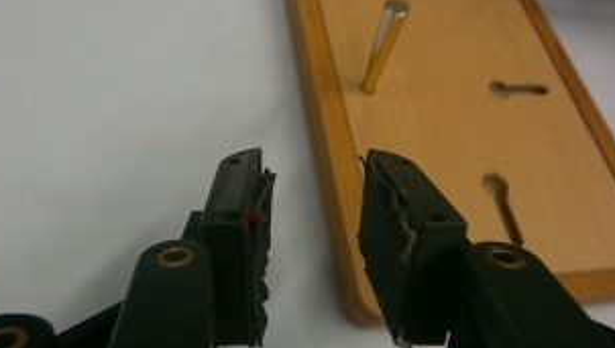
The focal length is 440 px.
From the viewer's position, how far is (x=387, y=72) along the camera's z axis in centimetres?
17.8

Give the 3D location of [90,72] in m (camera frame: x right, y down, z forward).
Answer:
(-0.089, -0.042, 0.174)

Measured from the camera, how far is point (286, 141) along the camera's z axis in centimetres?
17.6

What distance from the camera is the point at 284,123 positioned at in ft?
0.59

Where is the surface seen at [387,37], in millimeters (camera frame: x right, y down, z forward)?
(27, -47, 154)

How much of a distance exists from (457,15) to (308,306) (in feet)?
0.48

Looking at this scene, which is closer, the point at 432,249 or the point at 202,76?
the point at 432,249

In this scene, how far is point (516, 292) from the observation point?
6.6 centimetres

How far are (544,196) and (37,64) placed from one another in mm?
201

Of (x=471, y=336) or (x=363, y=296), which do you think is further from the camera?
(x=363, y=296)

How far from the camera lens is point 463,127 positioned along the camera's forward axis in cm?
17.2

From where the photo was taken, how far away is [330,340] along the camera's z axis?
0.14 metres

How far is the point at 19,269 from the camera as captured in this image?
132 millimetres

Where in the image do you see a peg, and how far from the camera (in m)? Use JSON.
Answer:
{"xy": [381, 45], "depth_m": 0.156}

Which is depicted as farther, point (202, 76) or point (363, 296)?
point (202, 76)

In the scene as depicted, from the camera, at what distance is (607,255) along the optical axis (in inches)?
6.17

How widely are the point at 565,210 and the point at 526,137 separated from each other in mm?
31

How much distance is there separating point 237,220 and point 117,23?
160 mm
